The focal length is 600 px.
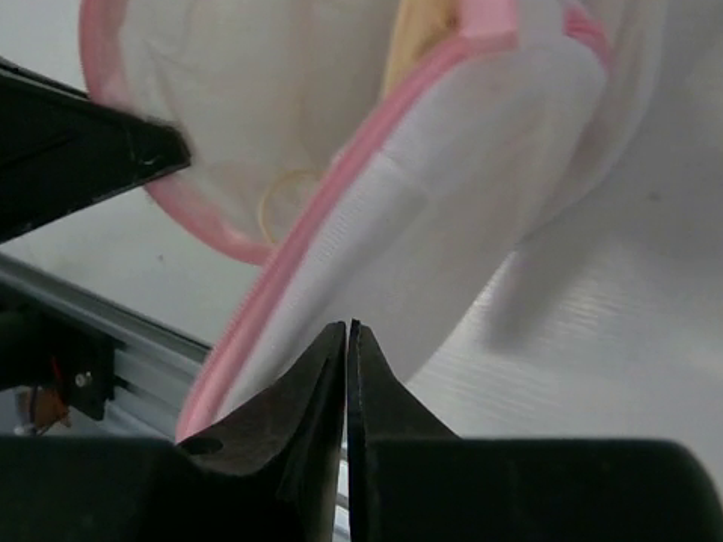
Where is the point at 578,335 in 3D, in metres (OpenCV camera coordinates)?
(0.093, 0.028, 0.252)

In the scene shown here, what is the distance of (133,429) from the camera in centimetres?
44.7

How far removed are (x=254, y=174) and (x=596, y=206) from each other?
0.139 meters

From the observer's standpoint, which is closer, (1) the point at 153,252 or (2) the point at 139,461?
(2) the point at 139,461

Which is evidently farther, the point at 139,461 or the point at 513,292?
the point at 513,292

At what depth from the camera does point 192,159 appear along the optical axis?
8.86 inches

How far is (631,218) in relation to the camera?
0.764 feet

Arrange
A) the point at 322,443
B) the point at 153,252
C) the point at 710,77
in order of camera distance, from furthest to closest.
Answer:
the point at 153,252 → the point at 710,77 → the point at 322,443

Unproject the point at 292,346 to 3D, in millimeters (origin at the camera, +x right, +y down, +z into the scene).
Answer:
(-17, 18, 143)

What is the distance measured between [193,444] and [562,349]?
0.695 feet

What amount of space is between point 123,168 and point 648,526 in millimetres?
212

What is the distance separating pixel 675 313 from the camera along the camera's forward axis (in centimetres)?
22.9

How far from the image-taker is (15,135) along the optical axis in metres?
0.196

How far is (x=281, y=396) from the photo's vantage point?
0.319 feet

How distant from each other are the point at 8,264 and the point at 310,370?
1.712ft

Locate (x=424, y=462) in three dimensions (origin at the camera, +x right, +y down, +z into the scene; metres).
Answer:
(0.004, 0.011, 0.033)

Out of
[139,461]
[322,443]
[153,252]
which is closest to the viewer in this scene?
[139,461]

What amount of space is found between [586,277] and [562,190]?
1.49 inches

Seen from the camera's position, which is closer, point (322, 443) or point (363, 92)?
point (322, 443)

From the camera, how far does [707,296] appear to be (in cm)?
22.2

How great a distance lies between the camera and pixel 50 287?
1.606 feet

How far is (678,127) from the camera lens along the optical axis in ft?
0.717

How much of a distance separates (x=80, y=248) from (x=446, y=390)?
1.039 feet
